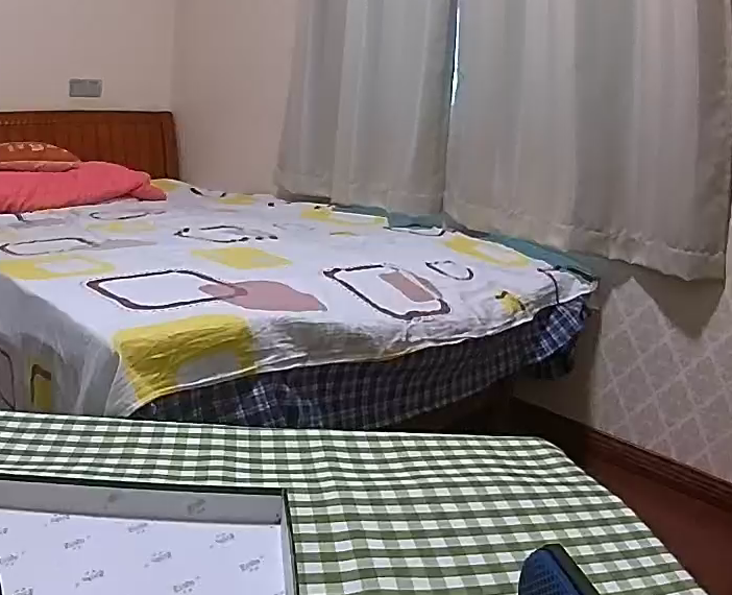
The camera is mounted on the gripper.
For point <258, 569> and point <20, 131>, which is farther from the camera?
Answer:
point <20, 131>
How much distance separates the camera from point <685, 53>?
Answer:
1.49 meters
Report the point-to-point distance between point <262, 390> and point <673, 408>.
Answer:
1.35 meters
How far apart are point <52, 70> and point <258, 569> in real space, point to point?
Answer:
2.86 meters
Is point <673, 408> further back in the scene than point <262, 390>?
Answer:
yes
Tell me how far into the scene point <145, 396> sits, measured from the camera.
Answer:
0.78 meters
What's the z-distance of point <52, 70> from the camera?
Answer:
2.63 meters
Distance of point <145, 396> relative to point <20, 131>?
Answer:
2.31 meters
